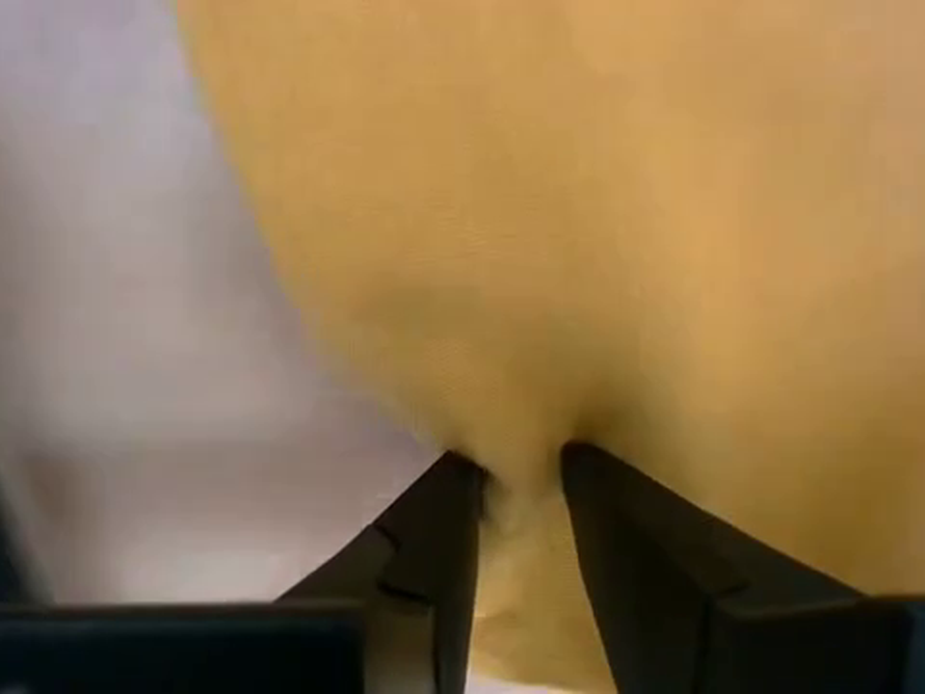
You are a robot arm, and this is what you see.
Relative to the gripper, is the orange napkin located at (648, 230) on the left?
no

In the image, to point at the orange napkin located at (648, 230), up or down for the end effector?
up

